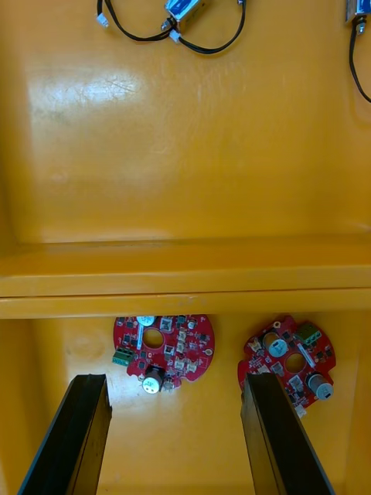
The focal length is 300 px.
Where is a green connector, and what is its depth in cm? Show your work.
Position in the image: (121, 356)
Edge pixels: (114, 354), (132, 359)
Size in pixels = sqrt((132 - 114)^2 + (359 - 354)^2) = 19 px
Physical size ≈ 1.6 cm
Depth = focal length * physical size / size in pixels = 300 * 1.6 / 19 = 25.3 cm
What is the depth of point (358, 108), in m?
0.227
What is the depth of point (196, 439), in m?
0.301
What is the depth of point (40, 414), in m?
0.289
